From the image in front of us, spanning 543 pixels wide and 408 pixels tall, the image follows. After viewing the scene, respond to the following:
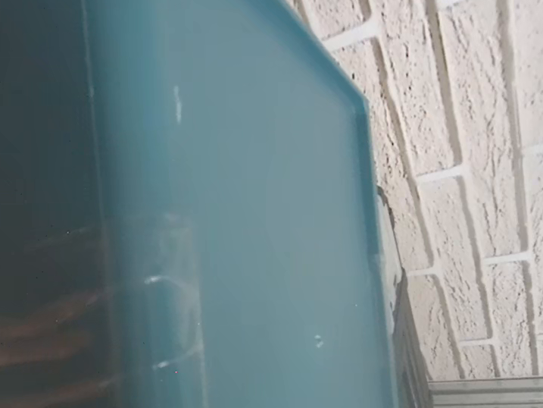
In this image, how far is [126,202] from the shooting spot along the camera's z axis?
82 mm

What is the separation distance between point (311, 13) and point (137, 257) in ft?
1.577

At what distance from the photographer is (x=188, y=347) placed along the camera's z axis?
82mm

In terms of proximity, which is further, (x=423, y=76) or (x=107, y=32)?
(x=423, y=76)

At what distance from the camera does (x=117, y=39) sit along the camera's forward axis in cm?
8.9

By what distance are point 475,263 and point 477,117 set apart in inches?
8.60

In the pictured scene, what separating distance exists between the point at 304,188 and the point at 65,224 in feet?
0.379

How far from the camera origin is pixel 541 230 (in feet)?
2.259

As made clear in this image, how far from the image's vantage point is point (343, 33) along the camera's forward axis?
54.0 cm

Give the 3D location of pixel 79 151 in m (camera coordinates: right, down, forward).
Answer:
(-0.033, -0.009, 0.086)

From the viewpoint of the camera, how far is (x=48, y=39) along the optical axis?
9.2 centimetres

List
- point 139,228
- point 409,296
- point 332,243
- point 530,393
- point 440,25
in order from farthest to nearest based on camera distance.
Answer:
point 530,393, point 409,296, point 440,25, point 332,243, point 139,228

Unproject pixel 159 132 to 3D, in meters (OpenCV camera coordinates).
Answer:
(-0.020, -0.011, 0.089)

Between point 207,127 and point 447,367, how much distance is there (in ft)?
2.916

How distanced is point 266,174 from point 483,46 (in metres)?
0.441

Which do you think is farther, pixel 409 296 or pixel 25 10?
pixel 409 296

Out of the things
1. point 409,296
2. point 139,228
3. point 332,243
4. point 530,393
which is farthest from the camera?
point 530,393

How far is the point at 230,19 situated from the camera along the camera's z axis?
0.500 feet

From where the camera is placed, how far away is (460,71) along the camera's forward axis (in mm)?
560

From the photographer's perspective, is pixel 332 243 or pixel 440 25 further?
pixel 440 25

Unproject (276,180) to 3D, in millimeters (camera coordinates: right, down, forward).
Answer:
(0, -6, 169)

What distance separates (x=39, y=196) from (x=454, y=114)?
555mm

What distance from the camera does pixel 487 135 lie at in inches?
23.88
